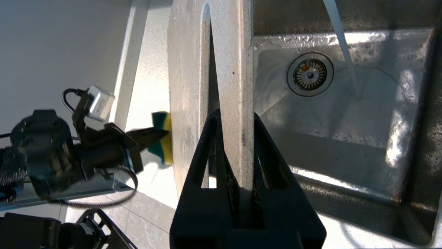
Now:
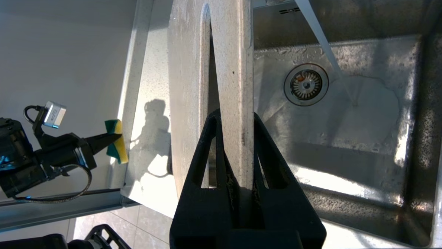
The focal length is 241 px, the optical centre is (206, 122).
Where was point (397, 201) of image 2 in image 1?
[396, 197]
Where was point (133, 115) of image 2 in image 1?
[129, 97]
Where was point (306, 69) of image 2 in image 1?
[311, 58]
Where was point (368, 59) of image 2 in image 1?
[377, 51]
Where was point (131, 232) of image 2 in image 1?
[123, 215]
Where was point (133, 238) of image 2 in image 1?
[126, 221]
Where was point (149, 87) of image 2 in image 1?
[147, 69]
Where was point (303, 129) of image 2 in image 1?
[304, 120]
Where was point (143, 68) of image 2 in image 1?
[141, 49]
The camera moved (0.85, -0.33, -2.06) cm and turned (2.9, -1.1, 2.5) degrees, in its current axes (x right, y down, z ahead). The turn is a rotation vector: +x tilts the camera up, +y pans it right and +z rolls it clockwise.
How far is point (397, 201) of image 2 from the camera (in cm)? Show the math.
In image 1: (396, 197)
Lens distortion: too large to triangulate
Depth by eye ≈ 49.5 cm
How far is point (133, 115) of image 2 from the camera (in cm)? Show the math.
In image 1: (129, 97)
Lens distortion: small
Corrected for the turn = (129, 97) rotated by (-2.9, 1.1, -2.5) degrees = (134, 113)
Disparity in y = 113 - 115 = -2 px, too small to triangulate
Depth by eye ≈ 70.8 cm
